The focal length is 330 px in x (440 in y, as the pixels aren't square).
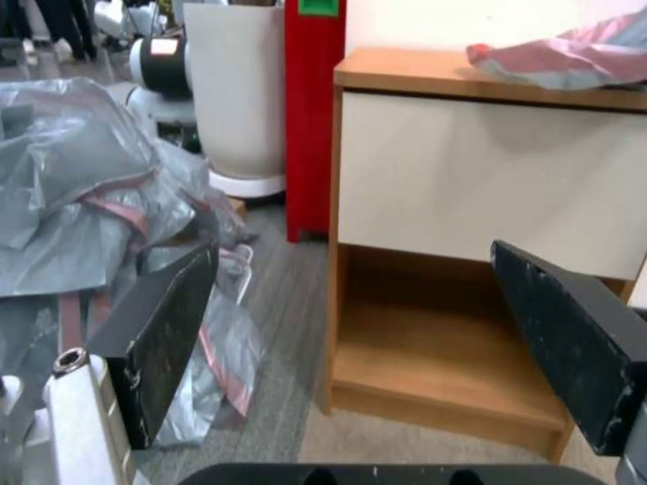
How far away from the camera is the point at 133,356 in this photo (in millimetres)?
75

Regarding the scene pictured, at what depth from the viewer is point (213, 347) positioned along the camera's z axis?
1.886 feet

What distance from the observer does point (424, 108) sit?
36.4 cm

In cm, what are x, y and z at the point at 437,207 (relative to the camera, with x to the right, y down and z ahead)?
(13.9, -3.0, 40.3)

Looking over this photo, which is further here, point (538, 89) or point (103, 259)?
point (103, 259)

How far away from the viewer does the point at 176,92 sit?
132.5cm

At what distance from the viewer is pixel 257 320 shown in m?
0.78

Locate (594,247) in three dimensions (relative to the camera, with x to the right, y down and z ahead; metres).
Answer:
(0.318, 0.006, 0.387)

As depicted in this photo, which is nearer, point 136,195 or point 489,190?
point 489,190

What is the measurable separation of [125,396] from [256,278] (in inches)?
32.79

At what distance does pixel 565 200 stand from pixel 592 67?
0.366ft

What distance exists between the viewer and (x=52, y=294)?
0.46 m

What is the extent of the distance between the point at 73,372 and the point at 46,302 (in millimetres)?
524

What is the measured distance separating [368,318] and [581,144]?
0.42 metres

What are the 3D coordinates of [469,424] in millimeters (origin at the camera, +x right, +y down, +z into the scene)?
(249, 235, 561)

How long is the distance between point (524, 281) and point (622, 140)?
0.36 metres

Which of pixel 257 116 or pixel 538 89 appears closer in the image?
pixel 538 89

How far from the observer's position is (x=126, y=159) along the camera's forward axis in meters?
0.61

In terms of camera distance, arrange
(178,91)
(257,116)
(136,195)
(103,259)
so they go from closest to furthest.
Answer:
1. (103,259)
2. (136,195)
3. (257,116)
4. (178,91)

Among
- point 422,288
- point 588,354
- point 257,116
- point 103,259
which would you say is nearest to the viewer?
point 588,354

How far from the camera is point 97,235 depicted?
535 millimetres

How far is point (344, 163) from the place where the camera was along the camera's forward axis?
0.40 m

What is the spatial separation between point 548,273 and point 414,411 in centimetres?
53.4
